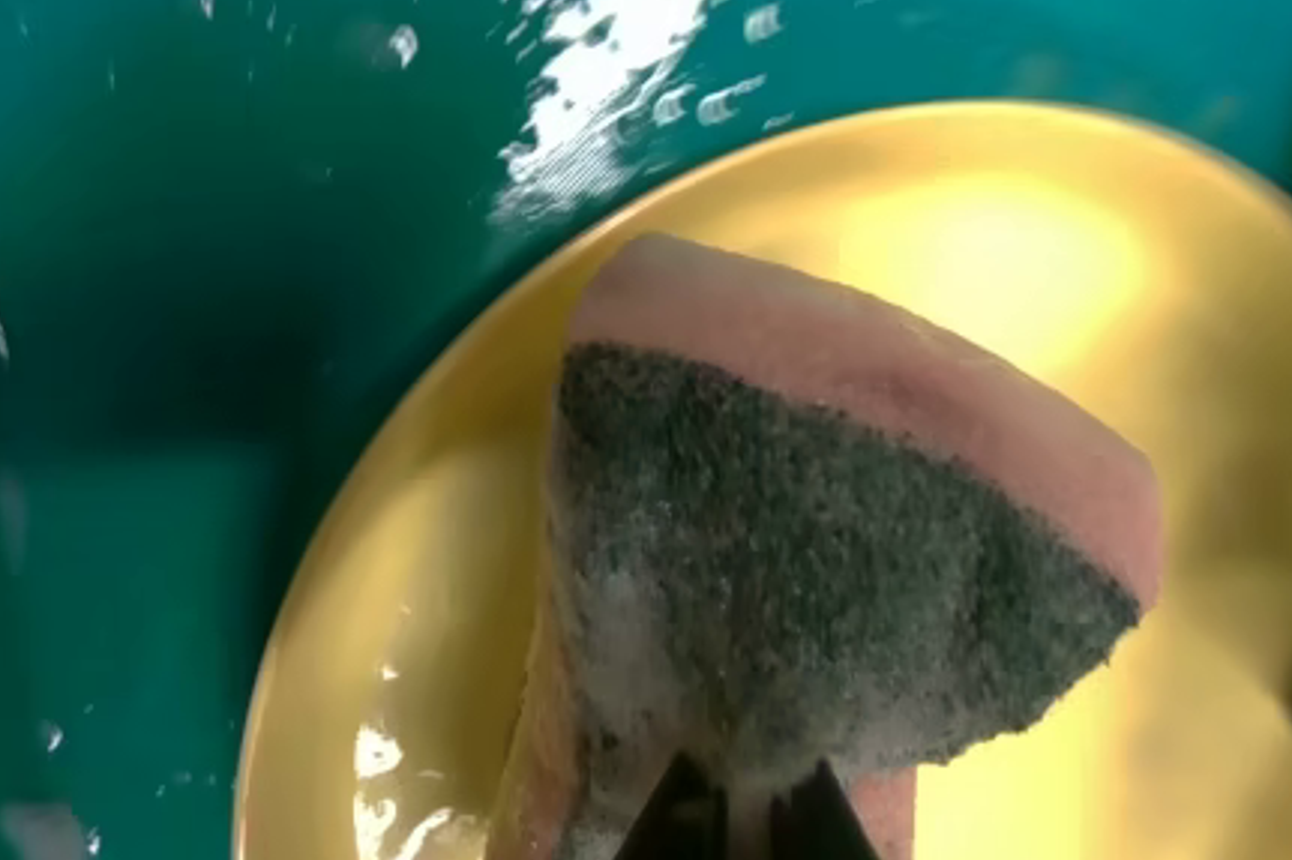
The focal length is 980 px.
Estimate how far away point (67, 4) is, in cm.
10.4
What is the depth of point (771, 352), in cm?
9.1
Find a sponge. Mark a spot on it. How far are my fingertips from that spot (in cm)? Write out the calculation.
Where the fingertips would meet: at (738, 791), depth: about 9.5 cm
Sponge: at (852, 519), depth: about 9.2 cm
Ahead = object depth - fingertip depth = 9.2 - 9.5 = -0.3 cm
Right of the fingertips: about 1.1 cm
Down from the fingertips: about -2.7 cm
Straight-line distance = sqrt(ahead^2 + right^2 + down^2) = sqrt((-0.3)^2 + 1.1^2 + (-2.7)^2) = 2.9 cm
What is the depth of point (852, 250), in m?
0.139
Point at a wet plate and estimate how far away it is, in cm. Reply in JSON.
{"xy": [1146, 846], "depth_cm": 18.6}
